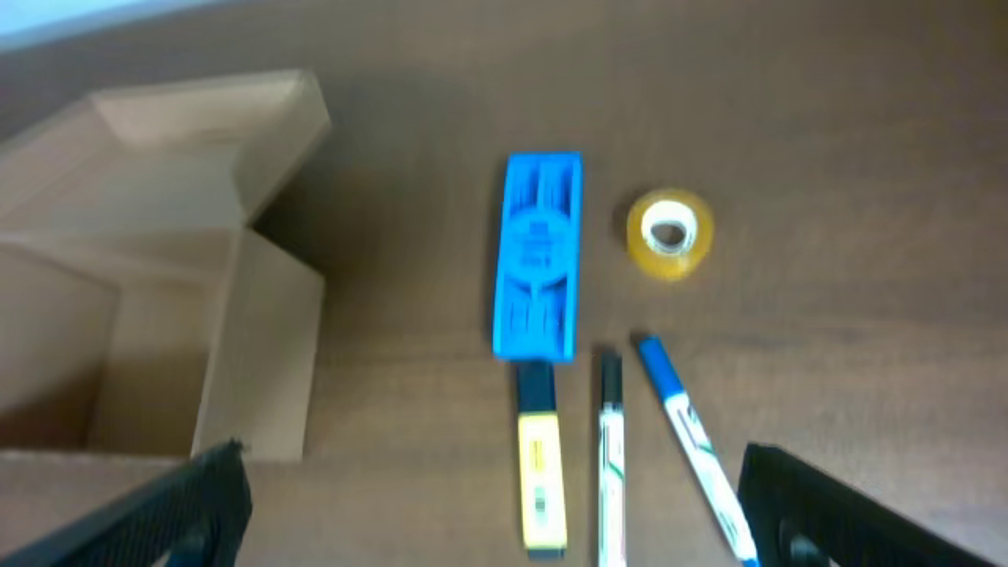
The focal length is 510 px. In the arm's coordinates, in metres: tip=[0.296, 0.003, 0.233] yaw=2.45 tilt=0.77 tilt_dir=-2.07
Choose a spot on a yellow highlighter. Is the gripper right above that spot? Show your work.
Yellow highlighter: at (544, 511)
Going straight down, the gripper lands at: (568, 457)
Gap right in the picture ≈ -0.014 m
Gap up in the picture ≈ -0.031 m
Picture right, in the arm's axes = (cos(yaw), sin(yaw)) = (cos(2.45), sin(2.45)) = (-0.770, 0.638)
Picture up, in the arm's axes = (-sin(yaw), cos(yaw)) = (-0.638, -0.770)
Move = gap right × picture right + gap up × picture up = -0.014 × (-0.770, 0.638) + (-0.031) × (-0.638, -0.770) = (0.031, 0.015) m
Target = tip + move = (0.296, 0.003) + (0.031, 0.015) = (0.327, 0.018) m
Distance to move = √(0.031² + 0.015²) = 0.034 m
Lined up (within 0.02 m)? 0.034 ≥ 0.02, so no
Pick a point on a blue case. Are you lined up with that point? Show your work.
Blue case: at (541, 218)
Going straight down, the gripper lands at: (568, 457)
Gap right in the picture ≈ -0.012 m
Gap up in the picture ≈ 0.152 m
Picture right, in the arm's axes = (cos(yaw), sin(yaw)) = (cos(2.45), sin(2.45)) = (-0.770, 0.638)
Picture up, in the arm's axes = (-sin(yaw), cos(yaw)) = (-0.638, -0.770)
Move = gap right × picture right + gap up × picture up = -0.012 × (-0.770, 0.638) + 0.152 × (-0.638, -0.770) = (-0.088, -0.125) m
Target = tip + move = (0.296, 0.003) + (-0.088, -0.125) = (0.208, -0.122) m
Distance to move = √((-0.088)² + (-0.125)²) = 0.153 m
Lined up (within 0.02 m)? 0.153 ≥ 0.02, so no
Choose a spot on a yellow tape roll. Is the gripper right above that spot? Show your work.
Yellow tape roll: at (670, 222)
Going straight down, the gripper lands at: (568, 457)
Gap right in the picture ≈ 0.075 m
Gap up in the picture ≈ 0.153 m
Picture right, in the arm's axes = (cos(yaw), sin(yaw)) = (cos(2.45), sin(2.45)) = (-0.770, 0.638)
Picture up, in the arm's axes = (-sin(yaw), cos(yaw)) = (-0.638, -0.770)
Move = gap right × picture right + gap up × picture up = 0.075 × (-0.770, 0.638) + 0.153 × (-0.638, -0.770) = (-0.155, -0.070) m
Target = tip + move = (0.296, 0.003) + (-0.155, -0.070) = (0.141, -0.067) m
Distance to move = √((-0.155)² + (-0.070)²) = 0.170 m
Lined up (within 0.02 m)? 0.170 ≥ 0.02, so no
